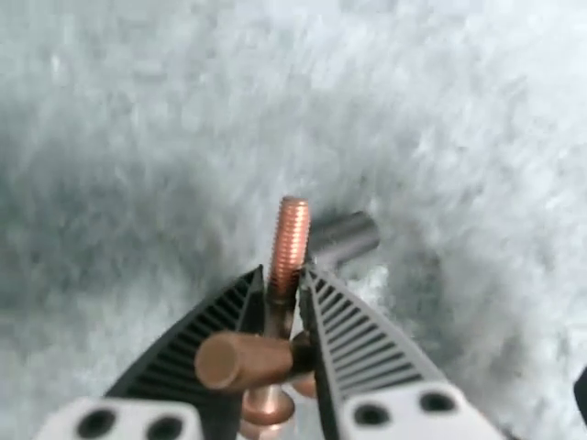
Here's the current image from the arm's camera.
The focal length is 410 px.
**Can you tell me which is farther away, the copper bolt at x=291, y=242 or the point at x=357, y=19?**
The point at x=357, y=19.

**For this image, determine the depth of the point at x=47, y=183. (in metres)**
0.139 m.

**Could you figure out which of the point at x=32, y=394 and the point at x=576, y=328 is farther away?**
The point at x=576, y=328.

